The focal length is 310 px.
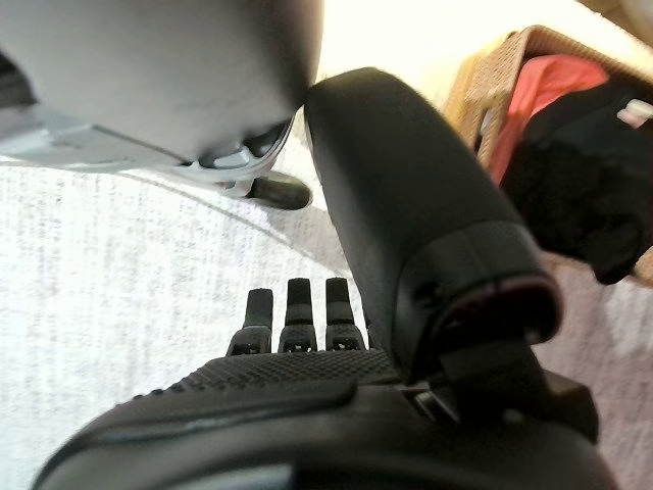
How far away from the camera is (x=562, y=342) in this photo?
927 mm

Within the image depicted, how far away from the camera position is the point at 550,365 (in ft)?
3.09

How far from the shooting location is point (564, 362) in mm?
944

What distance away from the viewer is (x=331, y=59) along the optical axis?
65.2 centimetres

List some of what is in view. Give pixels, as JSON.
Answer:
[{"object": "black garment", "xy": [582, 183]}, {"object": "basket", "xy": [488, 97]}]
